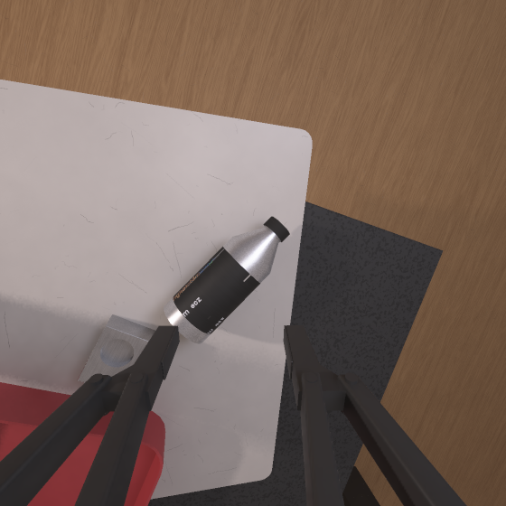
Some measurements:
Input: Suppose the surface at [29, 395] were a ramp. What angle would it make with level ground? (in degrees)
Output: approx. 90 deg
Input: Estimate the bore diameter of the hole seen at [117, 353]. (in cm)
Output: approx. 3 cm
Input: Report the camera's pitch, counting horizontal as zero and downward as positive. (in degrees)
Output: approx. 72 deg
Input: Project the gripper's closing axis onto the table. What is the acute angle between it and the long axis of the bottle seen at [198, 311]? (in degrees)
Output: approx. 44 deg
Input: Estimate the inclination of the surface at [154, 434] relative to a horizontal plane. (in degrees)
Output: approx. 90 deg
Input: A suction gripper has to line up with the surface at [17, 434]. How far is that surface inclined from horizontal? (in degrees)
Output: approx. 0 deg
